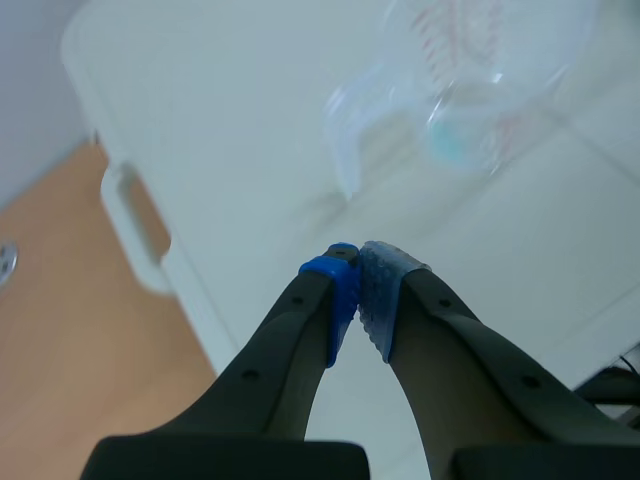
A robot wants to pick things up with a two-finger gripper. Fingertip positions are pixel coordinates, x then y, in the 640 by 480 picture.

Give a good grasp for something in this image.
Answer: [[312, 124], [390, 144]]

